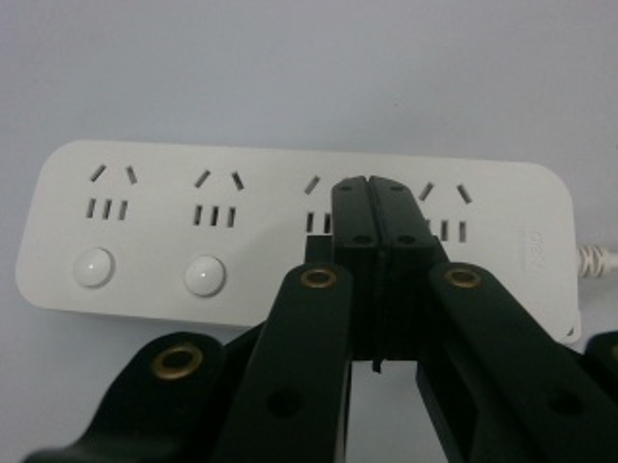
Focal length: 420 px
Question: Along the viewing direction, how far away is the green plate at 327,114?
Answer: Not visible.

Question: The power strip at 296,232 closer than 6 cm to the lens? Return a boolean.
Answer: False

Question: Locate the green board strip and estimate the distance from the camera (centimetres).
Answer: No green board strip visible.

